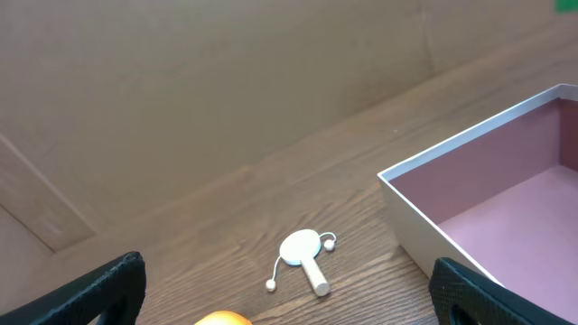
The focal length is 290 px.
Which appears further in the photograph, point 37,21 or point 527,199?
point 37,21

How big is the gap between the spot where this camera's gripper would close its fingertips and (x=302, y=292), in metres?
0.225

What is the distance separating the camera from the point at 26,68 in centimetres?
48.0

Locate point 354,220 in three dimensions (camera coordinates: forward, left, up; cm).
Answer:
(35.5, -7.7, -7.0)

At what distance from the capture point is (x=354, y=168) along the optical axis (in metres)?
0.449

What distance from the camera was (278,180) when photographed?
1.667 feet

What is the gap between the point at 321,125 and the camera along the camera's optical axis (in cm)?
61.4

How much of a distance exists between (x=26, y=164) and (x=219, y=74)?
40.2cm

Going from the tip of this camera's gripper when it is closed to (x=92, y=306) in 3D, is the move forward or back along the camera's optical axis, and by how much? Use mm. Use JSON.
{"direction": "back", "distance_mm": 25}

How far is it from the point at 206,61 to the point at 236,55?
0.178 feet

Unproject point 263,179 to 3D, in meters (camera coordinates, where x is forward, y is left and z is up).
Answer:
(0.534, 0.050, -0.029)

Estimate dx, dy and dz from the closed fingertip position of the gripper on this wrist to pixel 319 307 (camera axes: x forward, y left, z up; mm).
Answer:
(181, -28, -103)

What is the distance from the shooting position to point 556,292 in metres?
0.210

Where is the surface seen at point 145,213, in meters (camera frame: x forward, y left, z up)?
(0.613, 0.304, -0.106)

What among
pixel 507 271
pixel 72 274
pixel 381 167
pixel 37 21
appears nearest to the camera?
pixel 507 271

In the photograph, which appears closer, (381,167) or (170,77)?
(381,167)

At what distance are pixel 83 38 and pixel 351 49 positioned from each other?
46.5cm

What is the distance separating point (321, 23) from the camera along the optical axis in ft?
1.743

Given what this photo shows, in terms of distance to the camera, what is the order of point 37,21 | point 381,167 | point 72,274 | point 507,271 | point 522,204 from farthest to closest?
point 72,274, point 37,21, point 381,167, point 522,204, point 507,271

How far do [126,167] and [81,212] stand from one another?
0.146 metres

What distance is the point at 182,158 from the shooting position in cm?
59.1

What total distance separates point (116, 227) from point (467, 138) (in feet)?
2.150

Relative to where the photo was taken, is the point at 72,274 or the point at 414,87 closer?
the point at 72,274

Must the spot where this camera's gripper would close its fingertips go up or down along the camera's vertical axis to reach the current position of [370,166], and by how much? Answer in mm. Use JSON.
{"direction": "up", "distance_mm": 29}

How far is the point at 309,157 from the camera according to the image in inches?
21.03

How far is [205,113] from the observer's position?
56.2 centimetres
